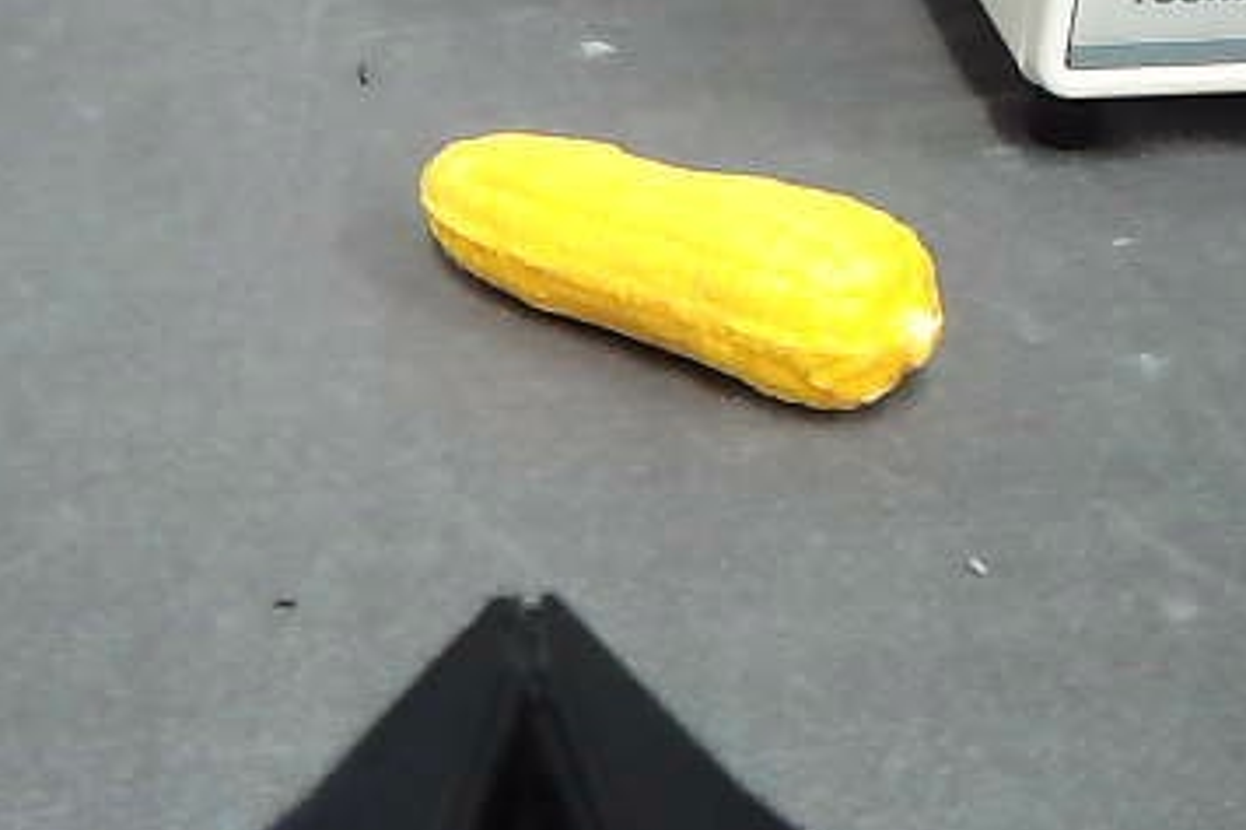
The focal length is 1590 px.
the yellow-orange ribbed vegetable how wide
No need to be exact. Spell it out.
four centimetres
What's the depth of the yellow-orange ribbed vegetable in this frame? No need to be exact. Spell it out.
thirty-three centimetres
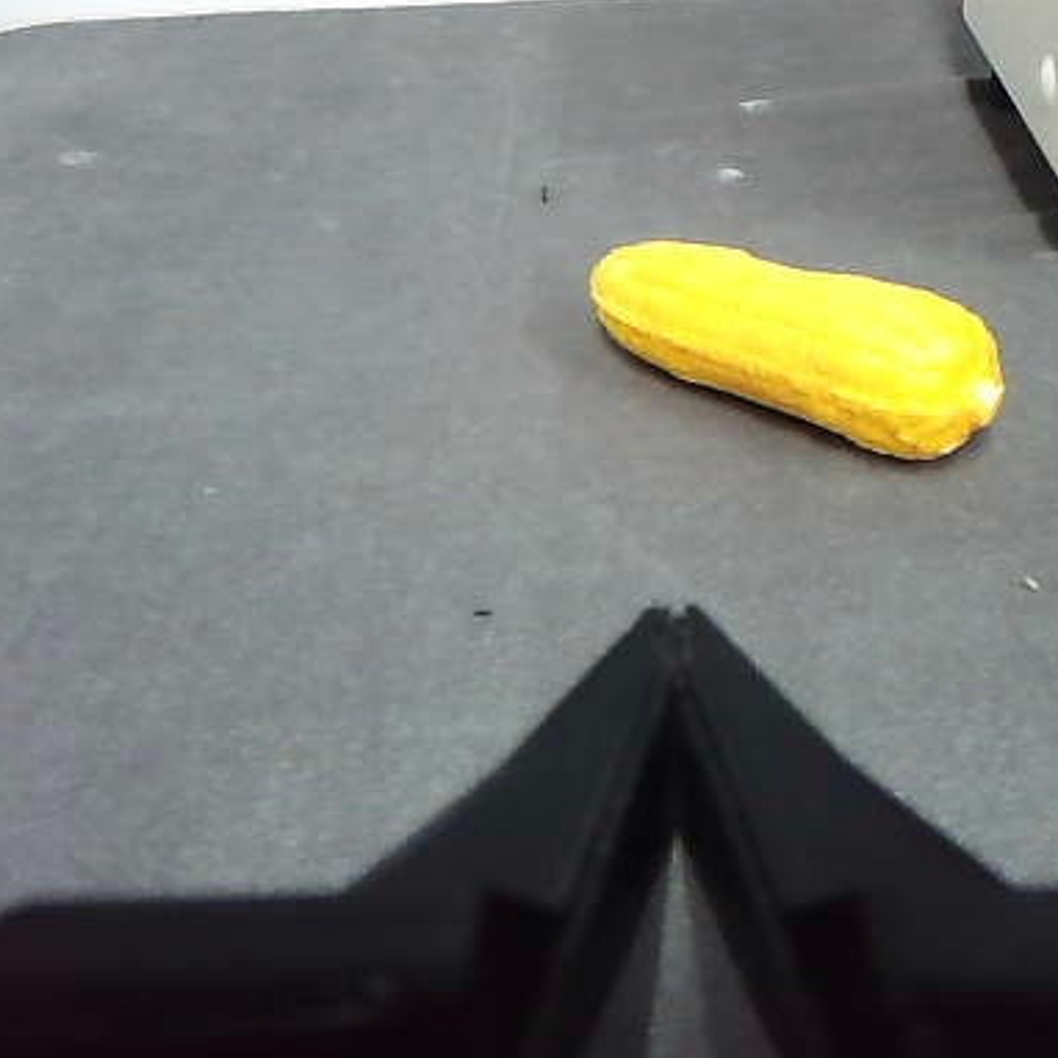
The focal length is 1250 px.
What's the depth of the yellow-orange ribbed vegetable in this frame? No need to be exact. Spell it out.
thirty-three centimetres
